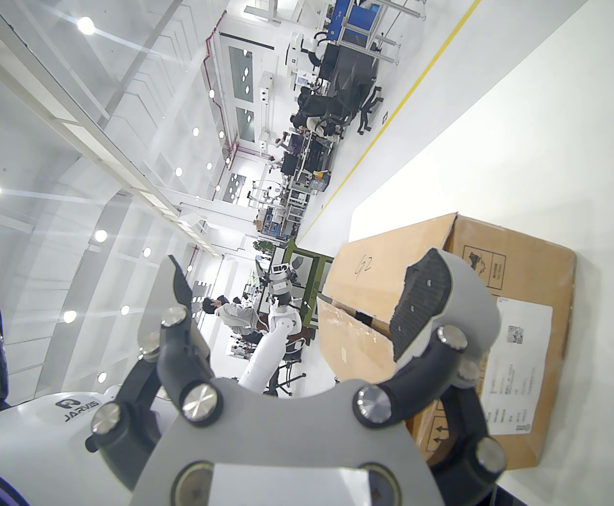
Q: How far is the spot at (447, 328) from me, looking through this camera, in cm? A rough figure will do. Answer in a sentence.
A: In camera coordinates, the spot at (447, 328) has a depth of 7 centimeters.
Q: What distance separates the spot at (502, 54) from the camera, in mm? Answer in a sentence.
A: The estimated depth of the spot at (502, 54) from the camera is 1113 millimeters.
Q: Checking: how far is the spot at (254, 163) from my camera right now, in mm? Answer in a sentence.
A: Relative to the camera, the spot at (254, 163) sits at a depth of 5965 millimeters.
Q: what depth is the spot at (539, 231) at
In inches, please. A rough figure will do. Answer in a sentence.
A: The spot at (539, 231) sits 11 inches from the camera.
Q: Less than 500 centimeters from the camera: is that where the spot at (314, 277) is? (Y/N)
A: Y.
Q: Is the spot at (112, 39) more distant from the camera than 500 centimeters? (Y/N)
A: N.
